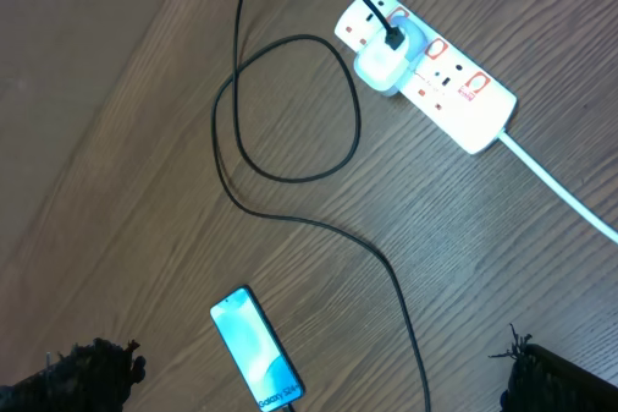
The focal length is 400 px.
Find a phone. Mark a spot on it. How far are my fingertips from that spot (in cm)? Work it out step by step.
Where the fingertips would meet: at (322, 364), depth ≈ 9.5 cm
Phone: at (242, 323), depth ≈ 52.5 cm
Ahead = object depth - fingertip depth = 52.5 - 9.5 = 43.0 cm
Right of the fingertips ≈ -10.7 cm
Down from the fingertips ≈ 10.4 cm
Total distance = sqrt(ahead^2 + right^2 + down^2) = sqrt(43.0^2 + (-10.7)^2 + 10.4^2) = 45.5 cm
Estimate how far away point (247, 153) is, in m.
0.516
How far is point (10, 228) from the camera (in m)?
0.700
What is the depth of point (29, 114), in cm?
56.1
